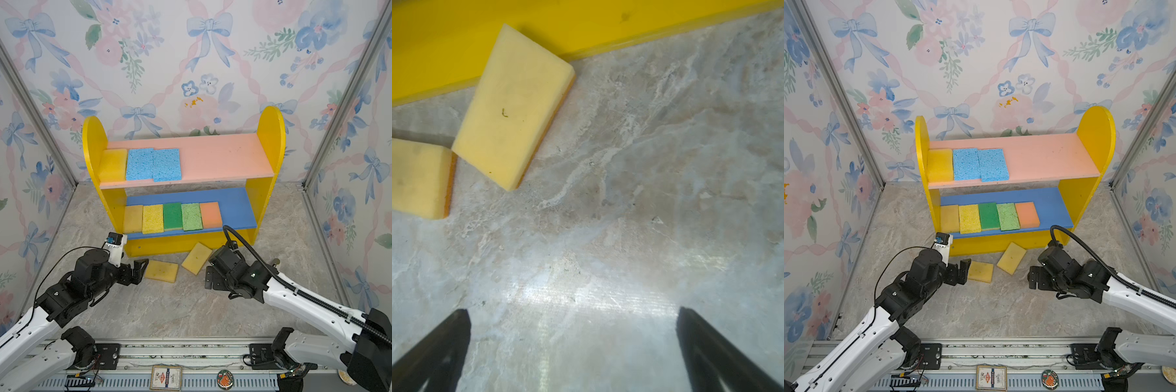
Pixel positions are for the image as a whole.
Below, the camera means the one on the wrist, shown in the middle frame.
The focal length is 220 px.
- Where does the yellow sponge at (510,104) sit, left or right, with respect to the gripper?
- left
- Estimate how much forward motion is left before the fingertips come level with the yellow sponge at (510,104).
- roughly 0.143 metres
